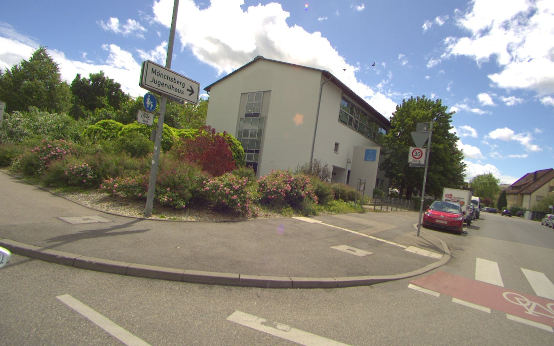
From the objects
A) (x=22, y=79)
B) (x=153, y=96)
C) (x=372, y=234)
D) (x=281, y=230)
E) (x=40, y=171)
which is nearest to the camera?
(x=153, y=96)

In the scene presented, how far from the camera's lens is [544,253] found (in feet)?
38.6

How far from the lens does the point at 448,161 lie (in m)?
33.0

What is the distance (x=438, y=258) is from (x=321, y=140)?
19982 millimetres

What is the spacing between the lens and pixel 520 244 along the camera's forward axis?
13.4m

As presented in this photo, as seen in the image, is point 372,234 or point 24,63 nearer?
point 372,234

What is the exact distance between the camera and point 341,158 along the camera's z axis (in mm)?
30445

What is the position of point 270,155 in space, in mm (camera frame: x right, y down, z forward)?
(-782, -2453, 28519)

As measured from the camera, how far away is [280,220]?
31.3 feet

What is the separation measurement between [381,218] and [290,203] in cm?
588

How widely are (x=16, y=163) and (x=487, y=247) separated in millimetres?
22196

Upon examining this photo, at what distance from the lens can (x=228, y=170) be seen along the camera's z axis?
453 inches

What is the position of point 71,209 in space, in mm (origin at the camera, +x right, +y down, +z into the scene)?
(-5483, 735, 7537)

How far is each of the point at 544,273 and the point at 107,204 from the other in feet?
40.9

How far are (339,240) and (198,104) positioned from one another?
5418mm

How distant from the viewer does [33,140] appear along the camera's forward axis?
64.9 ft

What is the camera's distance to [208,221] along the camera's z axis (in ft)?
25.2

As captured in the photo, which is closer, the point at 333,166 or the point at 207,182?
the point at 207,182

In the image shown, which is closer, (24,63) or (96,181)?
(96,181)

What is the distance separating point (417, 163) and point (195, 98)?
8082 millimetres

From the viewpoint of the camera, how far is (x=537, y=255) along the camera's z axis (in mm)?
10667

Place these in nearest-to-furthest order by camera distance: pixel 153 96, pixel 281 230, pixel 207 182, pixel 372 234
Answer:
1. pixel 153 96
2. pixel 281 230
3. pixel 207 182
4. pixel 372 234

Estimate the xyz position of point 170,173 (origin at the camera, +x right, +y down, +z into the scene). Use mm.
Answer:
(-3186, -205, 8381)
